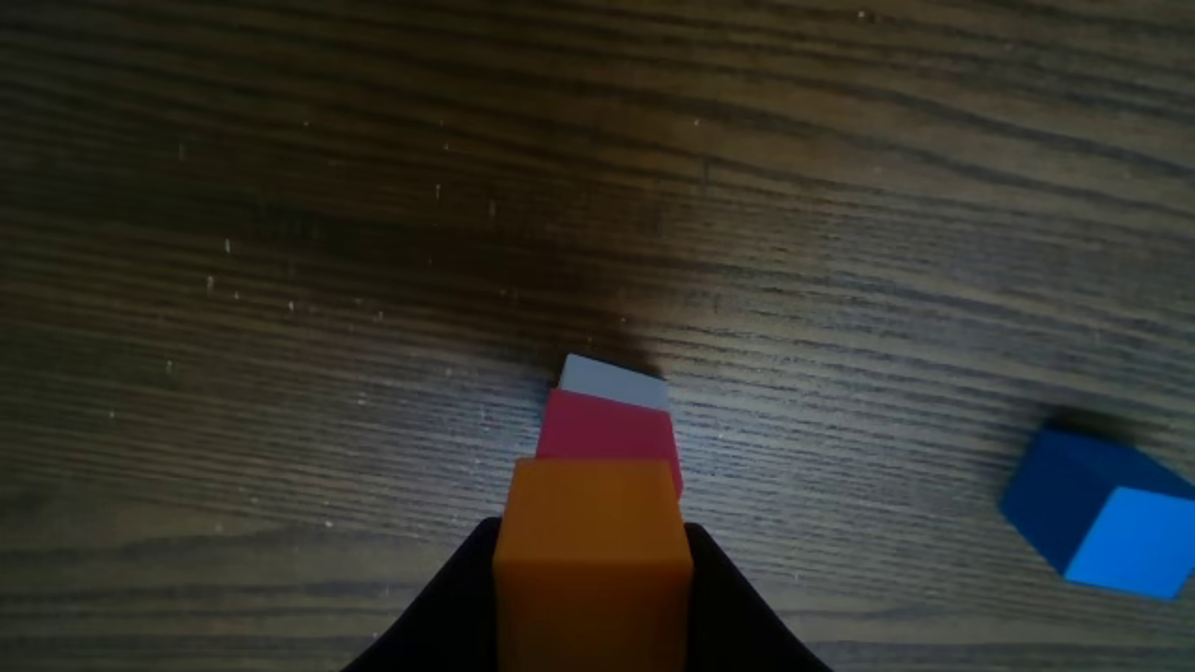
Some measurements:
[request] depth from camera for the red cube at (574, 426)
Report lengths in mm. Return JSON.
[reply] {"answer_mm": 123}
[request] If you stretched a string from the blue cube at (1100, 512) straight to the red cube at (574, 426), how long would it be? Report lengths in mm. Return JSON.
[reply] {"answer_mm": 118}
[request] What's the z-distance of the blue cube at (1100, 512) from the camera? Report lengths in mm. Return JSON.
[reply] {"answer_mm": 132}
